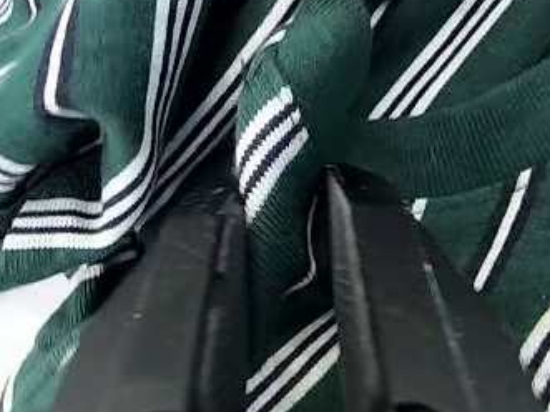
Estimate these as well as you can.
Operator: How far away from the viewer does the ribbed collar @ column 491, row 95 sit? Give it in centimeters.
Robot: 9.8
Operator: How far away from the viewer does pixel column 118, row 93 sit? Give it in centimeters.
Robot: 8.9
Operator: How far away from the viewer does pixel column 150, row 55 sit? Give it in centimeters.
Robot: 9.1
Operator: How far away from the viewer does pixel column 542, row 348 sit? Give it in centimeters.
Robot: 8.7
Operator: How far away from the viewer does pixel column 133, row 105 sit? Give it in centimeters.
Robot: 9.1
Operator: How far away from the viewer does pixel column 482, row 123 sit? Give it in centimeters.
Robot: 9.8
